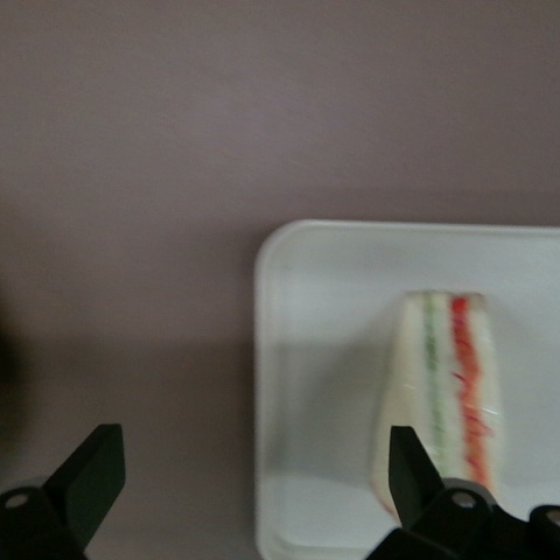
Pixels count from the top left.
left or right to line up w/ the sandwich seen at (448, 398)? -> Relative to the end effector, the sandwich seen at (448, 398) falls on the right.
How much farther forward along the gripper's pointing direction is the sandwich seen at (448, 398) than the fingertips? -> The approach-axis offset between the TCP and the sandwich seen at (448, 398) is 88 mm.
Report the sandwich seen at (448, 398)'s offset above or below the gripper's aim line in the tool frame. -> The up/down move of the end effector in its own frame that lines it up with the sandwich seen at (448, 398) is 26 mm down.
